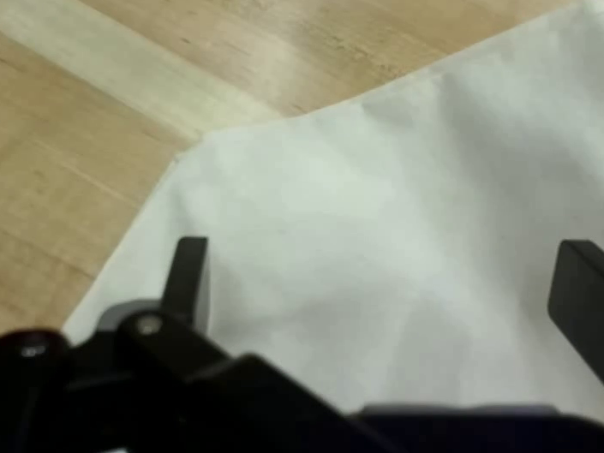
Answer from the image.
**Can you tell me which is farther away, the crumpled white cloth seen at (406,177) or the surface at (175,280)?**
the crumpled white cloth seen at (406,177)

**Can you tell me which is farther away, the surface at (526,264) or the surface at (387,6)?**
the surface at (387,6)

**Can you tell me which is farther away, the surface at (44,289) or the surface at (418,50)?**
the surface at (418,50)

